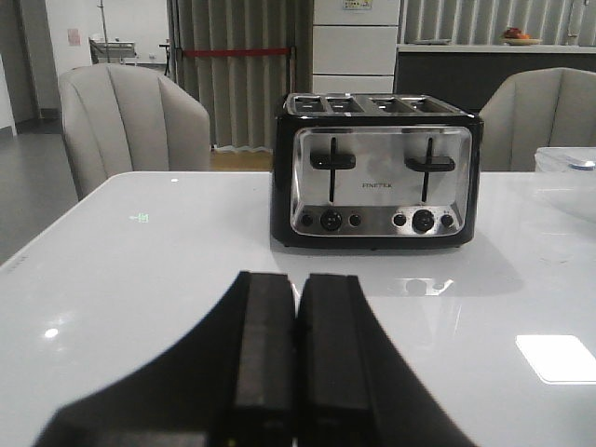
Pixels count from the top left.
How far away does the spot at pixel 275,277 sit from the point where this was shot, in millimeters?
112 mm

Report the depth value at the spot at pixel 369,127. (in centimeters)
52.4 cm

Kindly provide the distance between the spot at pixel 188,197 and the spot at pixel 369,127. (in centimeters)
36.7 cm

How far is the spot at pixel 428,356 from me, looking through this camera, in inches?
15.6 in

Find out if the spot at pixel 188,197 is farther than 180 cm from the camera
no

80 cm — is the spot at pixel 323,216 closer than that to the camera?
yes

